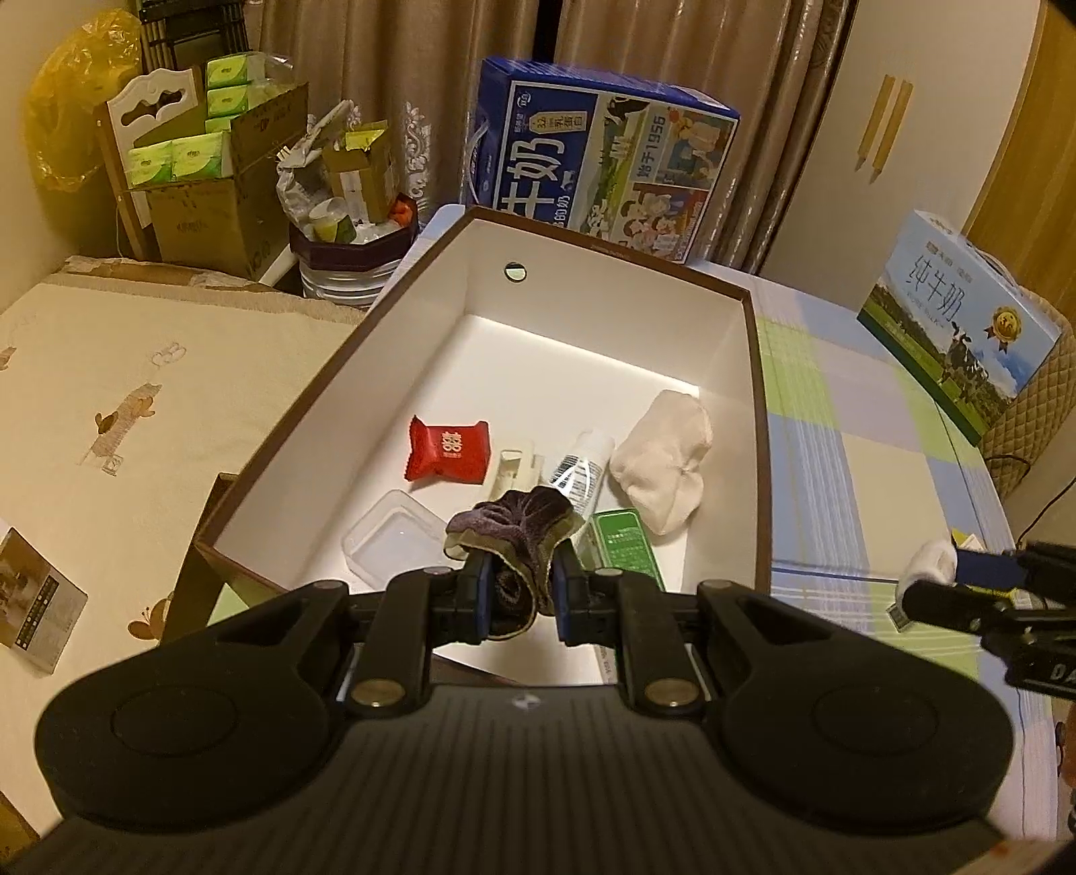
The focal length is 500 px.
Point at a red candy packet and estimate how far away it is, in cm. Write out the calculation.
Location: (444, 449)
Edges: (411, 449), (490, 454)
Size in the image = √((490 - 411)² + (454 - 449)²) = 79 px
Actual size ≈ 5.6 cm
Depth = focal length · actual size / size in the image = 500 · 5.6 / 79 = 35.4 cm
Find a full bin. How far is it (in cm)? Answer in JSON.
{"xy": [343, 223], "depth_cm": 93.4}
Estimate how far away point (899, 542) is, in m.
0.373
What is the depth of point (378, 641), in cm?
7.2
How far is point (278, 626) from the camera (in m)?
0.074
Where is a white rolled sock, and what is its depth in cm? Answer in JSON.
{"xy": [665, 458], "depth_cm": 32.9}
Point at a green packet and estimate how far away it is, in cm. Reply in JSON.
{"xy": [625, 549], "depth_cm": 27.4}
